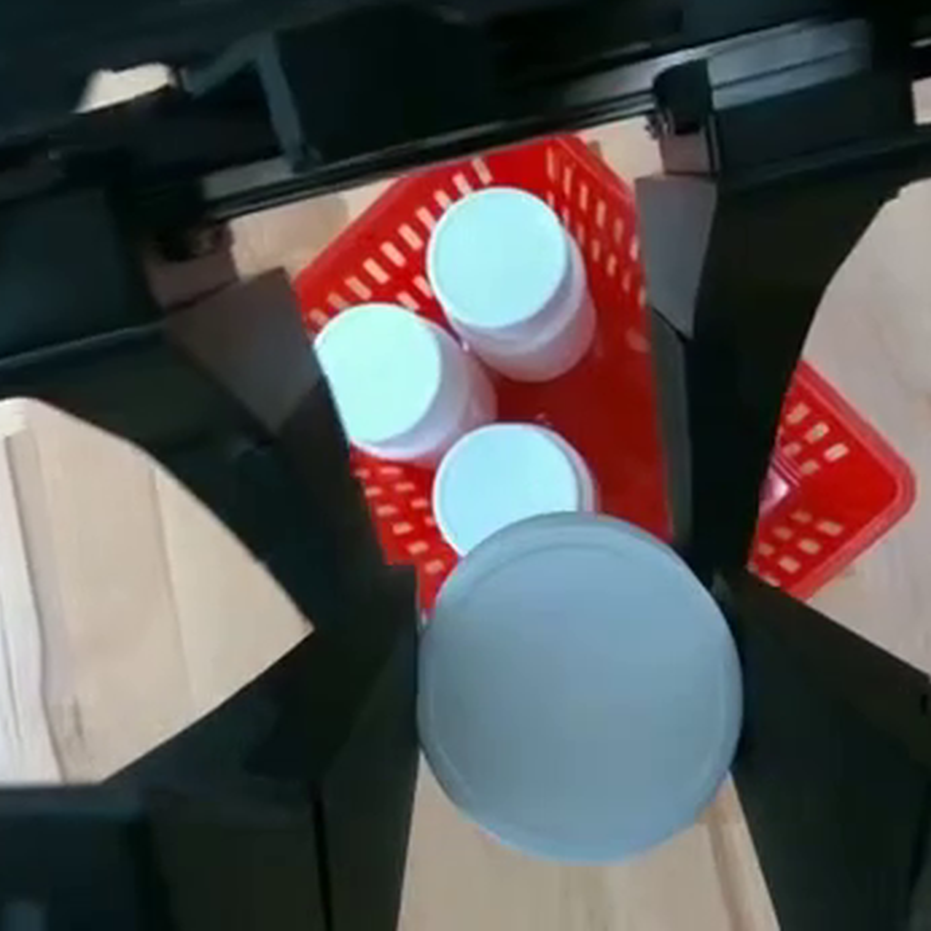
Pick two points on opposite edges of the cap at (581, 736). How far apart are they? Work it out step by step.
True span ≈ 3.6 cm
Edge pixels: (581, 515), (581, 862)
Span in the image = 862 − 515 = 347 px
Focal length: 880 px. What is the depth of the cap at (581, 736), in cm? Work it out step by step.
Distance = focal length × true span / span in the image = 880 × 3.6 / 347 = 9.1 cm
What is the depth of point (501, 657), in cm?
9.3
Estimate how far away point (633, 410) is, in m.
0.274
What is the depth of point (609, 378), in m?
0.276
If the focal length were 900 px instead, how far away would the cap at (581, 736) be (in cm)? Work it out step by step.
Distance = focal length × true span / span in the image = 900 × 3.6 / 347 = 9.3 cm
